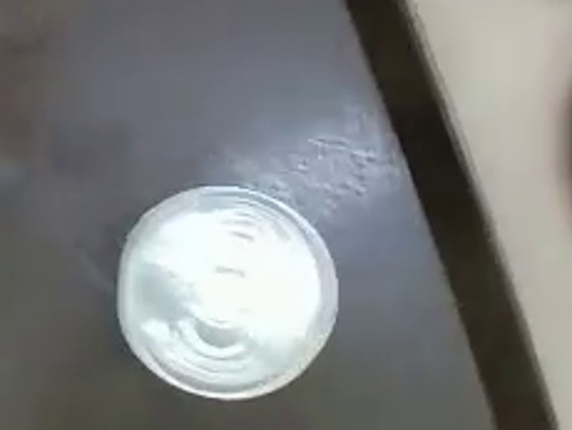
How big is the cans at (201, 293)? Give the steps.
Physical span ~ 5.3 cm
Opposite edges: (118, 293), (336, 293)
Span in the image = 336 - 118 = 218 px
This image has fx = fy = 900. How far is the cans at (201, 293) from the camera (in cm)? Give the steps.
Distance = focal length * physical span / span in the image = 900 * 5.3 / 218 = 21.9 cm
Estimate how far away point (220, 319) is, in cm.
21.6
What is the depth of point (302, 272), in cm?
21.7
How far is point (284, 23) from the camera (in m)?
0.331
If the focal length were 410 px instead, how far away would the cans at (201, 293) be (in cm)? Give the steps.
Distance = focal length * physical span / span in the image = 410 * 5.3 / 218 = 10.0 cm
